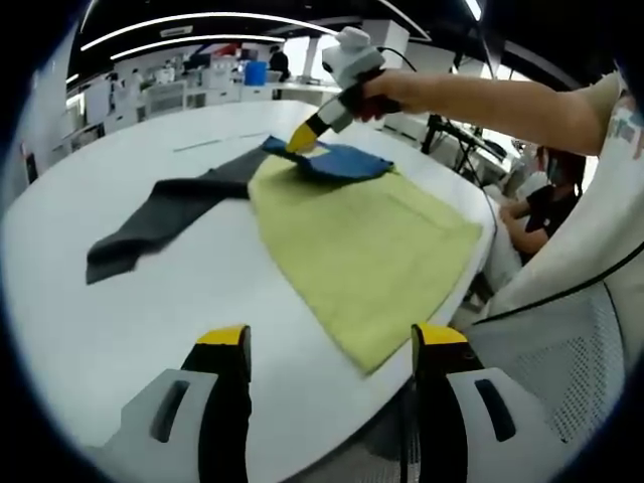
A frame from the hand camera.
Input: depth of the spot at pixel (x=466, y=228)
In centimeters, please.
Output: 34.4 cm or so.
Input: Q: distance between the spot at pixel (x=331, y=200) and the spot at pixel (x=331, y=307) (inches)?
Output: That's roughly 6.8 in.
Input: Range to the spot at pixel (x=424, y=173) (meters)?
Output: That's 0.505 m.
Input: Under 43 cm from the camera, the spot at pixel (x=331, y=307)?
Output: yes
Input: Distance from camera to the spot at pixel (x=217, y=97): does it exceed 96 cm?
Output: yes
